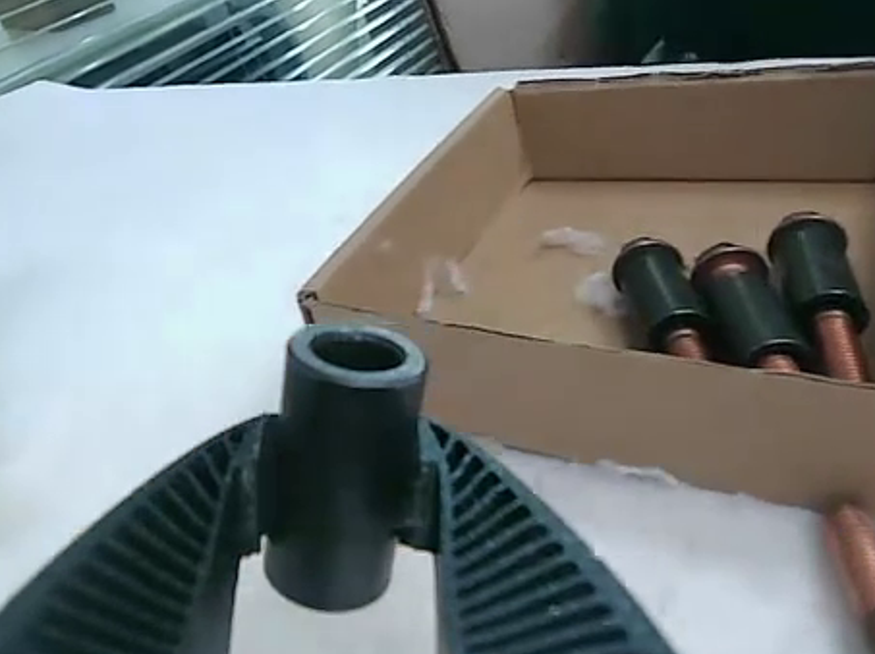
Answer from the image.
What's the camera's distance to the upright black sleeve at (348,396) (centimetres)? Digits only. 11.3
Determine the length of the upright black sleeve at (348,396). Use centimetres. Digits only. 4.2
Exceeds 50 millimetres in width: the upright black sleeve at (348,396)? No
